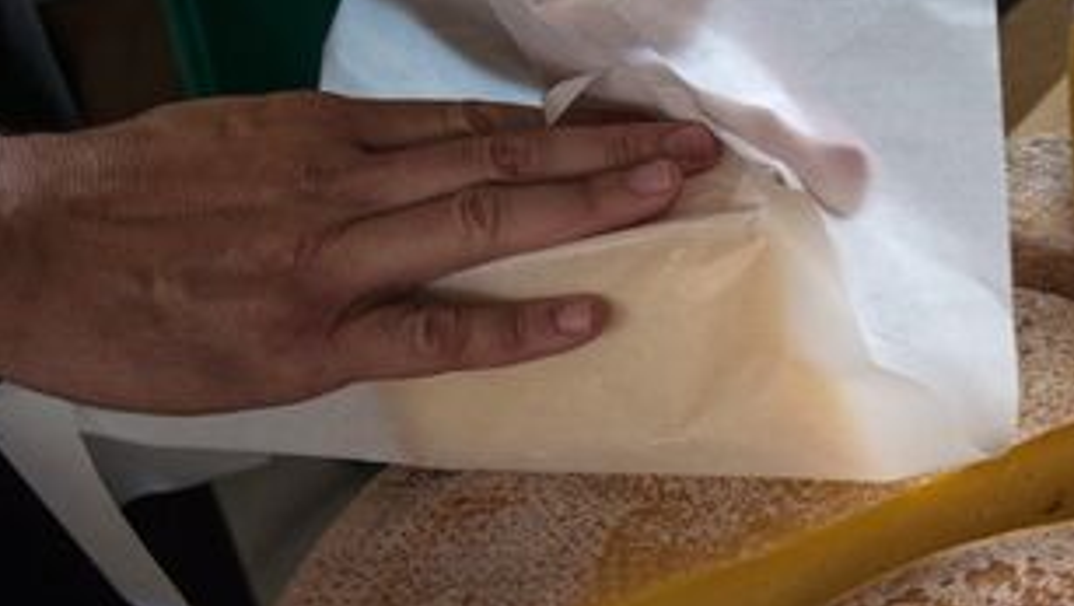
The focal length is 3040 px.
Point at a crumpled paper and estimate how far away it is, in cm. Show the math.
Position in the image: (753, 246)
Edge pixels: (26, 471), (991, 71)
Size in the image = sqrt((991 - 26)**2 + (471 - 71)**2) = 1045 px
Actual size ~ 31.8 cm
Distance from the camera = focal length * actual size / size in the image = 3040 * 31.8 / 1045 = 92.5 cm
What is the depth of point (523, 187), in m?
0.899
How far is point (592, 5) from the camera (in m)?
0.957
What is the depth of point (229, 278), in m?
0.880
